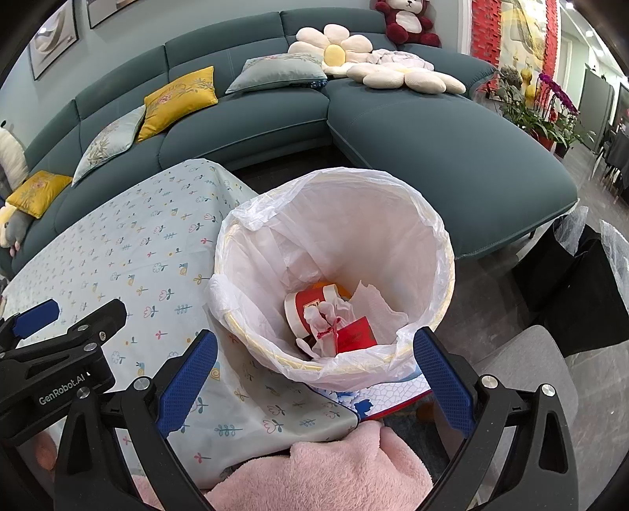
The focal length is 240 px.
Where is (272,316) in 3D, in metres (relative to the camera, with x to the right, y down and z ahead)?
(-0.064, 0.076, 0.352)

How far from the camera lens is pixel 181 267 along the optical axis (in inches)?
10.68

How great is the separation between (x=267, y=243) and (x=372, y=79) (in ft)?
2.648

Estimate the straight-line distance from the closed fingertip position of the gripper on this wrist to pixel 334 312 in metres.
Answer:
0.225

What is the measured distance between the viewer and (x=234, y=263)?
10.24 inches

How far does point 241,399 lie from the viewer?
0.607ft

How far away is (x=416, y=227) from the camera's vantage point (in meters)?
0.277

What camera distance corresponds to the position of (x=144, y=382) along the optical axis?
0.060 m

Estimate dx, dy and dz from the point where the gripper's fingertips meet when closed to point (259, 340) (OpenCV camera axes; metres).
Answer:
(-0.046, 0.023, 0.053)

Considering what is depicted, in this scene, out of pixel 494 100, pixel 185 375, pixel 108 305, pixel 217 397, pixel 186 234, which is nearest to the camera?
pixel 185 375

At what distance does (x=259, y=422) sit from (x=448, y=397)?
0.173 meters

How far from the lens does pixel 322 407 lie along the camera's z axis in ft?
0.880

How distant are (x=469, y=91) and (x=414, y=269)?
1.224m

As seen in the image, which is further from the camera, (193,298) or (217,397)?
(193,298)

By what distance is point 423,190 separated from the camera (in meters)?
0.454

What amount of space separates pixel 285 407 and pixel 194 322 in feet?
0.439

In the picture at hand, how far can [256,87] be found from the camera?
2.652 ft

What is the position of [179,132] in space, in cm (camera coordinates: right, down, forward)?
(-54.0, -52.2, 75.0)

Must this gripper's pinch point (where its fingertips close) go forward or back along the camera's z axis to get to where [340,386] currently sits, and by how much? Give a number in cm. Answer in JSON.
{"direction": "forward", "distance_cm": 5.0}

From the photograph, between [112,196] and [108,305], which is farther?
[112,196]

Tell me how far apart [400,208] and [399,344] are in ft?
0.605

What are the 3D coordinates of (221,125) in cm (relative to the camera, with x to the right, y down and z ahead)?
(-35.2, -51.4, 75.0)

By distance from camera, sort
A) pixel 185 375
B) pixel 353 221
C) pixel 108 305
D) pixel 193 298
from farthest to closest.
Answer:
pixel 353 221, pixel 193 298, pixel 108 305, pixel 185 375

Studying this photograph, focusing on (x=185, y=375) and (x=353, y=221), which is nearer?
(x=185, y=375)

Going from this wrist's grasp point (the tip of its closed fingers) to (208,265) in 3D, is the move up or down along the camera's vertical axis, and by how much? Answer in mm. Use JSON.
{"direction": "up", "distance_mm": 36}

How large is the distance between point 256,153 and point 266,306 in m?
0.760

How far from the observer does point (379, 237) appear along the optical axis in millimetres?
348
